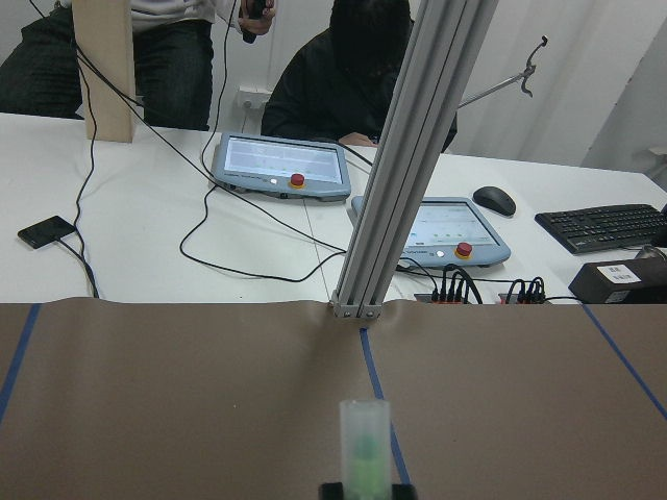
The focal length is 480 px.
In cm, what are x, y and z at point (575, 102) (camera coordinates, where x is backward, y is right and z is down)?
(-226.1, 113.4, -70.1)

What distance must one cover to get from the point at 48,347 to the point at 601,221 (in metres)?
1.226

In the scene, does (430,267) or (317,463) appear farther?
(430,267)

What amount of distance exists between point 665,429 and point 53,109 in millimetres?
1376

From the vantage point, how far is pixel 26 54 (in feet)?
3.876

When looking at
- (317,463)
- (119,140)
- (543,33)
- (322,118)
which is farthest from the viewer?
(543,33)

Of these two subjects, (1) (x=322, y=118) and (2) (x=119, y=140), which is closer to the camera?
(2) (x=119, y=140)

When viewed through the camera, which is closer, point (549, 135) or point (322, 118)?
point (322, 118)

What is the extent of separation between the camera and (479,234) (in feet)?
3.397

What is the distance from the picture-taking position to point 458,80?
0.467 meters

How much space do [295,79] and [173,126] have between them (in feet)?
1.327

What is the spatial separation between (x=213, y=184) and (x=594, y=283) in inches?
31.54

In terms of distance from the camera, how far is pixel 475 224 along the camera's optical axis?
3.498ft

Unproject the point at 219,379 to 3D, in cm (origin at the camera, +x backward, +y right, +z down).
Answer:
(-55.0, -13.0, 14.5)

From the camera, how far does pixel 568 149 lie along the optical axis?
7.602 ft

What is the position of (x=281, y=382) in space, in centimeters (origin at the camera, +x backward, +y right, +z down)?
(-56.3, -6.0, 15.2)

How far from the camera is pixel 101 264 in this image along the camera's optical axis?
2.604 ft

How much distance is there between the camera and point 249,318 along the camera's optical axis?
2.058 ft

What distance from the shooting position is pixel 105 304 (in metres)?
0.596

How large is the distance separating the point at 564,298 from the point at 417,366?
0.506 meters

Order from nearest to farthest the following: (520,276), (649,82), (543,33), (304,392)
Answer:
1. (304,392)
2. (520,276)
3. (649,82)
4. (543,33)

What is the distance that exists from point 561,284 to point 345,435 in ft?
3.182

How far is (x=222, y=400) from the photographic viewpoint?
0.530 meters
